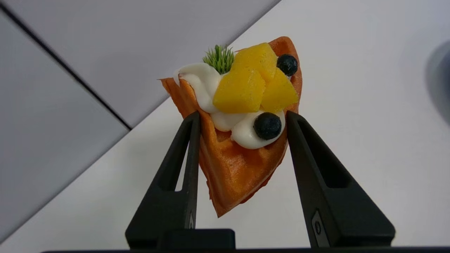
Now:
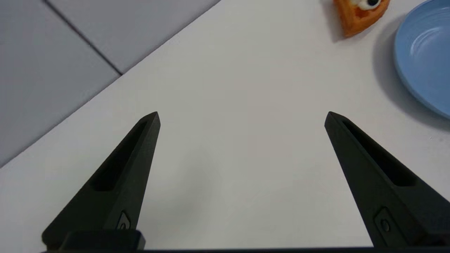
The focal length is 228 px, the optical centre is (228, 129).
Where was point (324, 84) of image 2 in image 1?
[387, 120]
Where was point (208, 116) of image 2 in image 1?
hidden
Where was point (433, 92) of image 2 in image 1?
out of view
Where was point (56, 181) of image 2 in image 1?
out of view
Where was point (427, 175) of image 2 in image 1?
out of view
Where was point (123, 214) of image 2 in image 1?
on the gripper
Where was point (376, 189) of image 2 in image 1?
on the gripper
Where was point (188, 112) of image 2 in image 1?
hidden
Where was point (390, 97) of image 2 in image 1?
out of view
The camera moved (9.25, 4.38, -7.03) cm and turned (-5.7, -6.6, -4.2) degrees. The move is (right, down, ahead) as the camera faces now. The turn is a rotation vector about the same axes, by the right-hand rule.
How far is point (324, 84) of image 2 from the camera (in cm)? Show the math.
Match in image 1: (387, 120)
Lens distortion: small
Corrected for the turn = (387, 120) rotated by (5.7, 6.6, 4.2) degrees = (432, 109)
Disparity in x = 432 - 324 = 108 px
Pixels from centre = 432 - 228 = 204 px
Depth = (focal length × move right - pixels from centre × move ahead) / disparity = (228 × 9.25 - 204 × (-7.03)) / 108 = (2109 - (-1434.12)) / 108 = 3543.12 / 108 = 32.8 cm
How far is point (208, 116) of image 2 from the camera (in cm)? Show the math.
Match in image 1: hidden, so can't triangulate
Depth ≈ 32.9 cm
